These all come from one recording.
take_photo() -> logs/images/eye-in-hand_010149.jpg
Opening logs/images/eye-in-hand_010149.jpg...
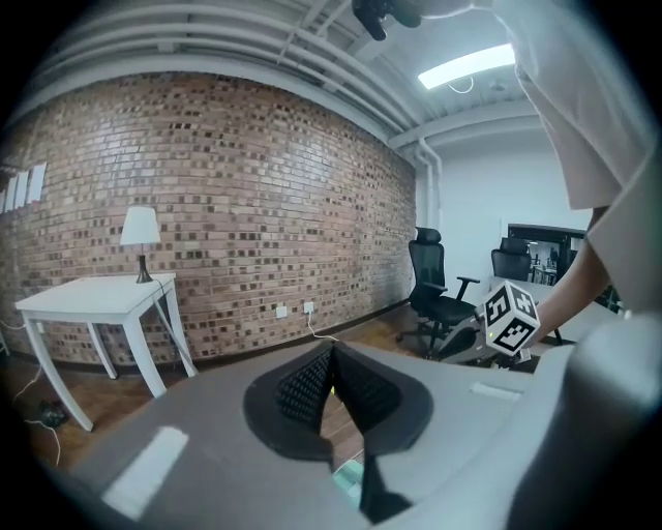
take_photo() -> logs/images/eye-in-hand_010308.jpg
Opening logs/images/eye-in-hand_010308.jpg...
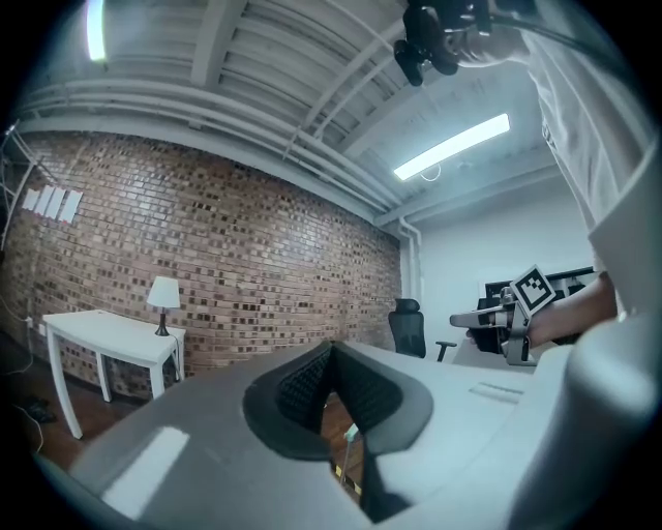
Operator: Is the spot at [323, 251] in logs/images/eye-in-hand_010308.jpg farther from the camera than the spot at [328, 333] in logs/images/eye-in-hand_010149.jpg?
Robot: Yes
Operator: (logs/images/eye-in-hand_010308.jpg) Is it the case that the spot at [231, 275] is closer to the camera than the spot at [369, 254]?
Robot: Yes
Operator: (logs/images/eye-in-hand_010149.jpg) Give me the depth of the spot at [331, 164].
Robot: About 1.34 metres
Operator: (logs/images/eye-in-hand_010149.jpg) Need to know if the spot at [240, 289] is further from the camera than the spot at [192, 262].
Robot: Yes
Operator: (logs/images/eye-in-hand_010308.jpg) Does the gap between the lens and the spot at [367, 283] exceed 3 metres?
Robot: No
